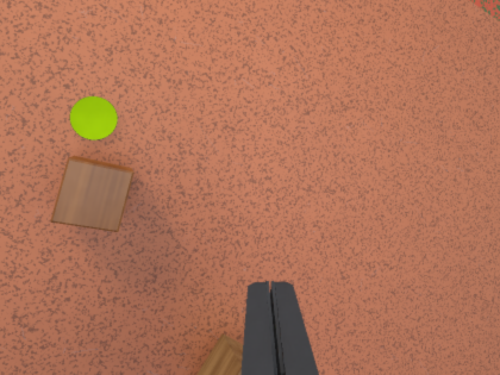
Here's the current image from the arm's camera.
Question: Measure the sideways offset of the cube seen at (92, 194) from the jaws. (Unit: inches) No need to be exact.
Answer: About 3in to the left.

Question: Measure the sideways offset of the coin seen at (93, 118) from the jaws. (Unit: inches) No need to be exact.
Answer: About 4in to the left.

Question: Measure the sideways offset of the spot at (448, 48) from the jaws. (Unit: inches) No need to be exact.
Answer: About 7in to the right.

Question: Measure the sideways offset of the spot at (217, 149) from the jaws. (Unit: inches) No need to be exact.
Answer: About 1in to the left.

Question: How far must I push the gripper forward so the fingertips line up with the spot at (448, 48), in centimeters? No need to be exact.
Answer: 23cm or so.

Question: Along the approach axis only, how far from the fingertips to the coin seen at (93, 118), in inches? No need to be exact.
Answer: Estimated 4in.

